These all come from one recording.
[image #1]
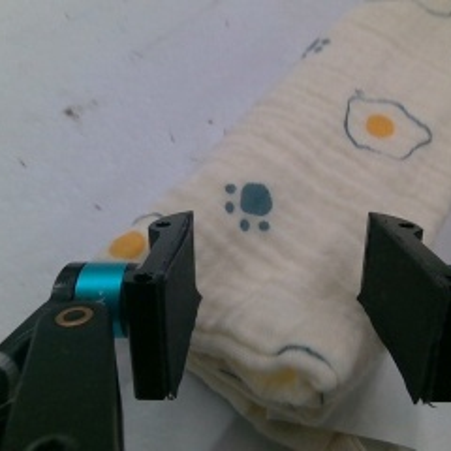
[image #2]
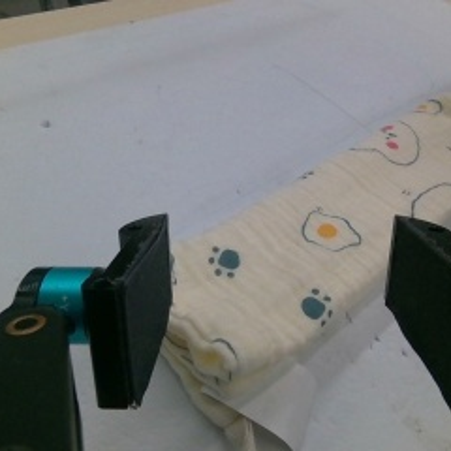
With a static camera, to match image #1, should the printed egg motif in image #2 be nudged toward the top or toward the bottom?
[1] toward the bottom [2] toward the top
2
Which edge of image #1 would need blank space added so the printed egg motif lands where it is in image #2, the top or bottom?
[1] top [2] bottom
1
